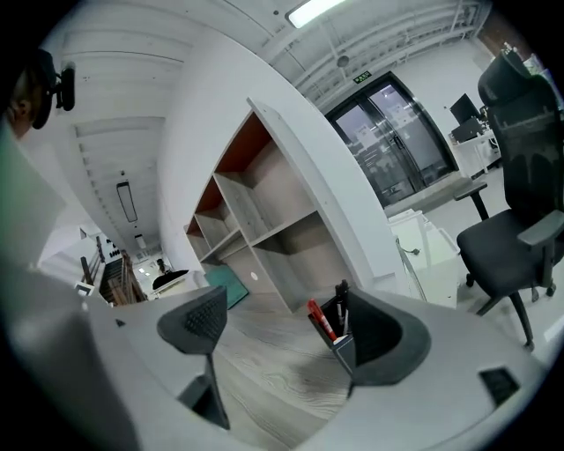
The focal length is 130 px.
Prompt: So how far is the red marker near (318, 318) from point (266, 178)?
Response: Approx. 42.0 cm.

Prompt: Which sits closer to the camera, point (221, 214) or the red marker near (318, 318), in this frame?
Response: The red marker near (318, 318).

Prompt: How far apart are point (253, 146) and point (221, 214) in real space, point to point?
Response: Approx. 42.5 cm.

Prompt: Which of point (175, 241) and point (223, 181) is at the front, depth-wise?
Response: Point (223, 181).

